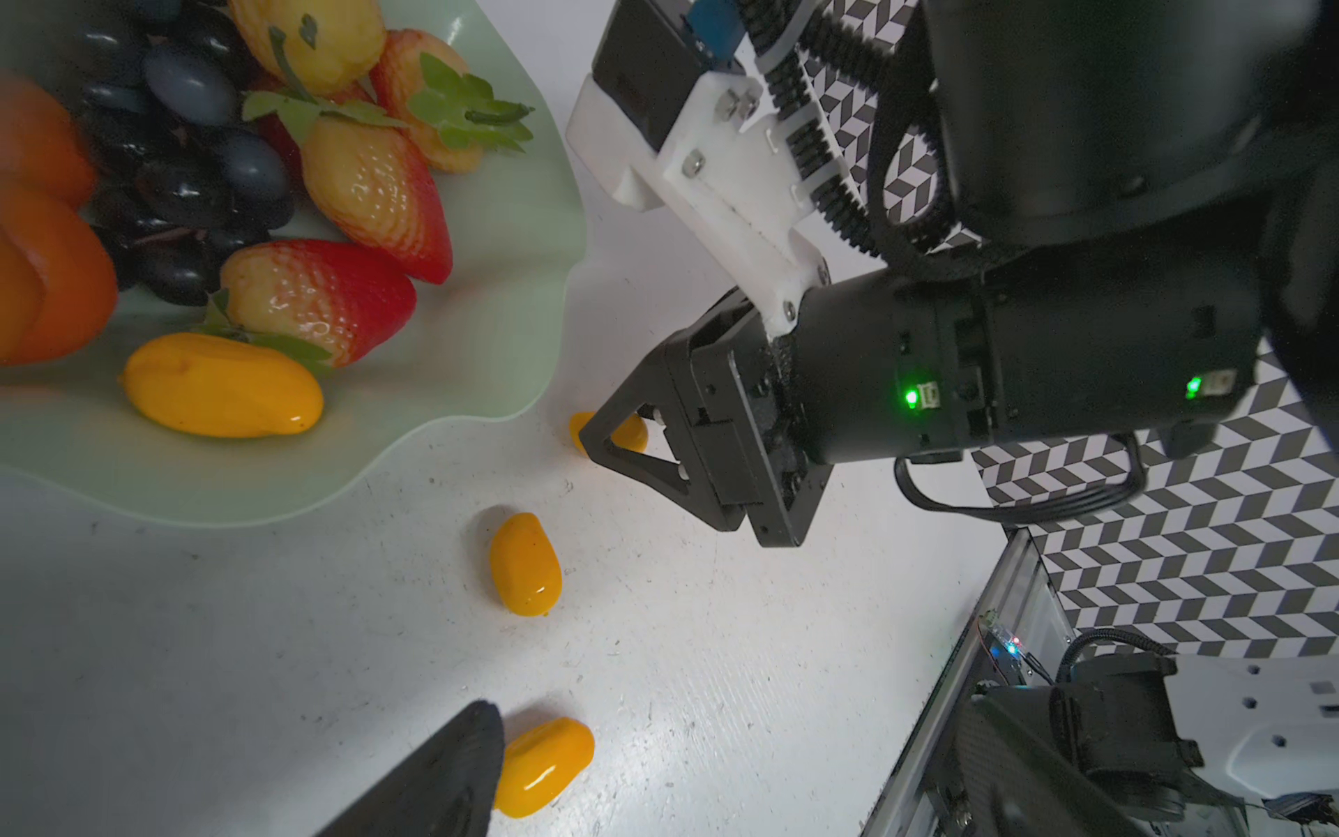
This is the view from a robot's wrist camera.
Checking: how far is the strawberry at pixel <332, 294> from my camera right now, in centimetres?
About 14.9 centimetres

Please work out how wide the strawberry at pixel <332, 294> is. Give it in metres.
About 0.033 metres

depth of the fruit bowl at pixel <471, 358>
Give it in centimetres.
About 16.6 centimetres

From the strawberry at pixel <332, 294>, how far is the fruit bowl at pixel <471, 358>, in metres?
About 0.043 metres

